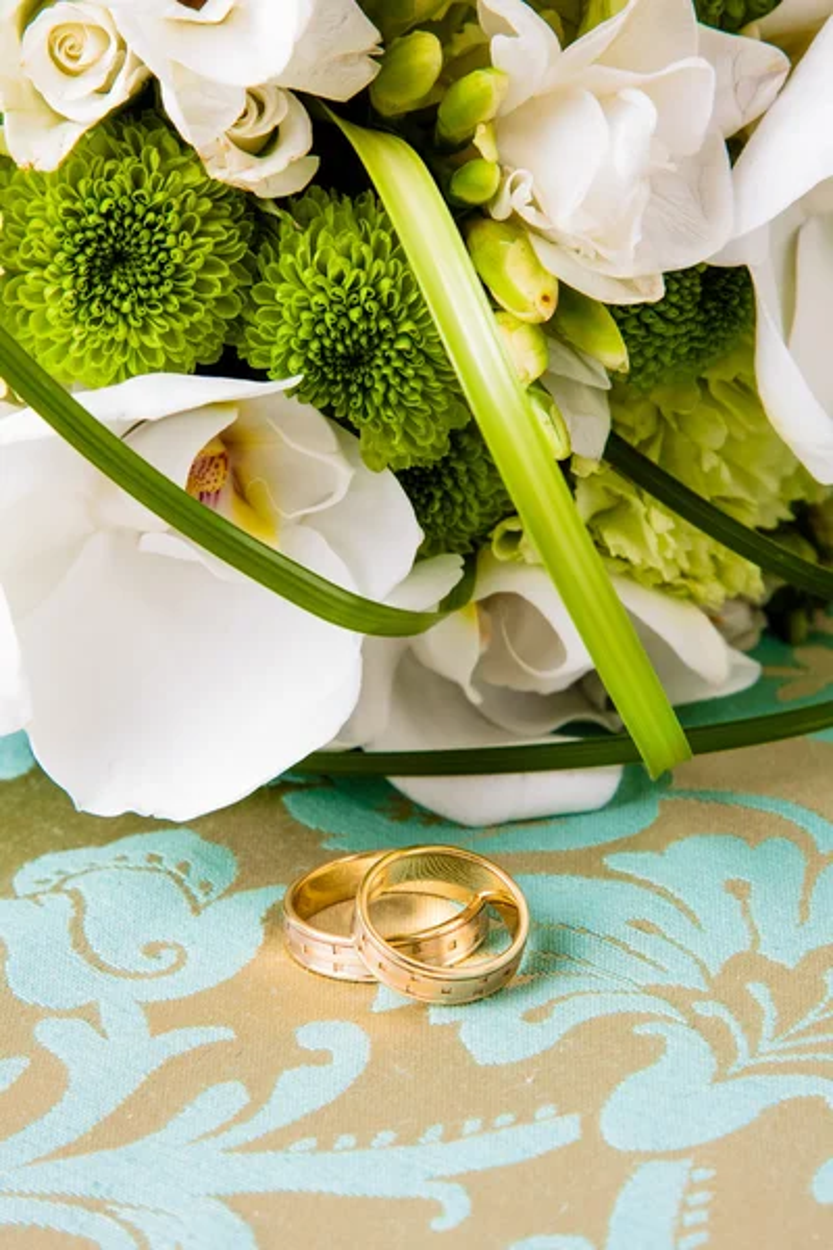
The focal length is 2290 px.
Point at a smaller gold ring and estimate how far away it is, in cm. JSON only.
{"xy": [344, 946], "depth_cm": 28.4}
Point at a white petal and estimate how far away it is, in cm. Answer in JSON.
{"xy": [175, 684], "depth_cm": 29.6}
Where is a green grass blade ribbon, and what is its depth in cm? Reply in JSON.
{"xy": [517, 440], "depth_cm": 26.9}
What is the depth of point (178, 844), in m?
0.31
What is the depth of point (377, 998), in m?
0.28
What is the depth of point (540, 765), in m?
0.32
